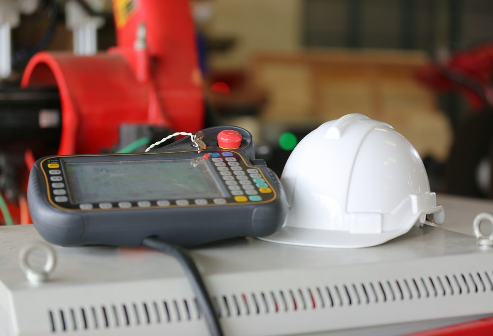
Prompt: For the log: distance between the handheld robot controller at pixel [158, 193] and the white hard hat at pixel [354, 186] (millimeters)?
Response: 288 millimeters

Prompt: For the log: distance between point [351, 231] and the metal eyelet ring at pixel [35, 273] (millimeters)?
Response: 466 millimeters

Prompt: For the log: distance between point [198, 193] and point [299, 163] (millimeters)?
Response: 198 millimeters

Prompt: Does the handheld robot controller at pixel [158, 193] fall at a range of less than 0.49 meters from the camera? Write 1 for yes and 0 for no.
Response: 0

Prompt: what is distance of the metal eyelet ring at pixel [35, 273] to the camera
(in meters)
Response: 1.052 meters

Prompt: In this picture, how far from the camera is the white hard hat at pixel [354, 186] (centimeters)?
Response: 129.5 centimeters

